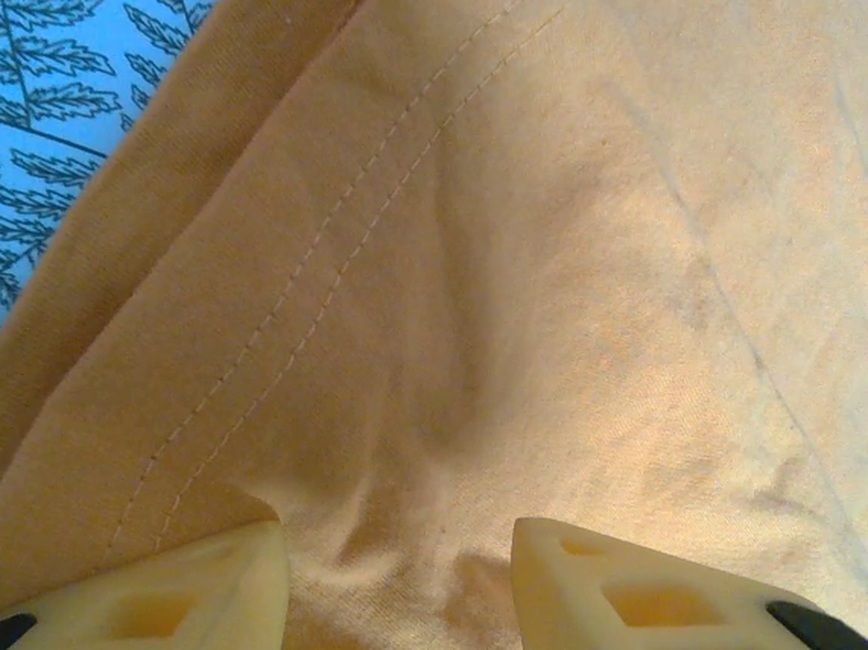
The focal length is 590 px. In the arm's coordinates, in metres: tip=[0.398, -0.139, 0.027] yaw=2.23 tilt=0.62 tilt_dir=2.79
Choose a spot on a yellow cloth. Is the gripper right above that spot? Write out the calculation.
Yellow cloth: at (453, 251)
Going straight down, the gripper lands at: (373, 525)
Offset right in the image ≈ 0.018 m
Offset up in the image ≈ 0.046 m
Image right, in the arm's axes = (cos(yaw), sin(yaw)) = (cos(2.23), sin(2.23)) = (-0.612, 0.790)
Image up, in the arm's axes = (-sin(yaw), cos(yaw)) = (-0.790, -0.612)
Move = offset right · image right + offset up · image up = 0.018 · (-0.612, 0.790) + 0.046 · (-0.790, -0.612) = (-0.047, -0.014) m
Target = tip + move = (0.398, -0.139) + (-0.047, -0.014) = (0.351, -0.153) m
Length of the move = √((-0.047)² + (-0.014)²) = 0.049 m
Lined up (within 0.02 m)? 0.049 ≥ 0.02, so no
